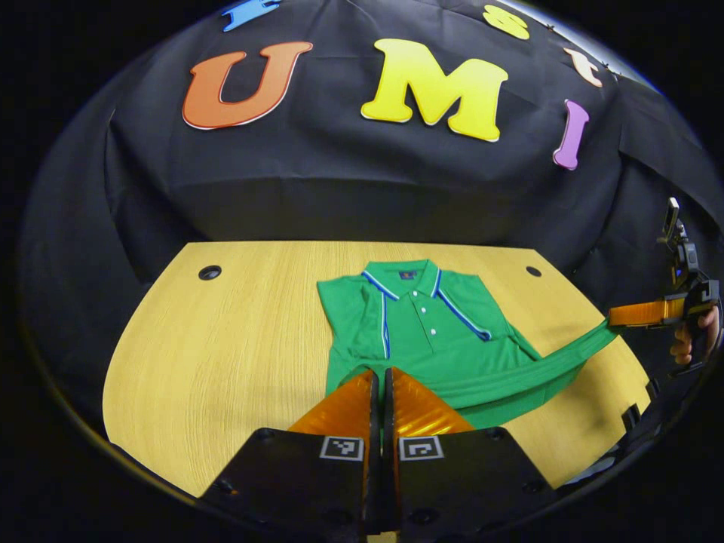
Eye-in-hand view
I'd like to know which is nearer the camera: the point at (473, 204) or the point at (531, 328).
The point at (531, 328) is closer to the camera.
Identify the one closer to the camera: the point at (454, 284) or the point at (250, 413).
The point at (250, 413) is nearer.
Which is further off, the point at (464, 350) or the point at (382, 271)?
The point at (382, 271) is farther.
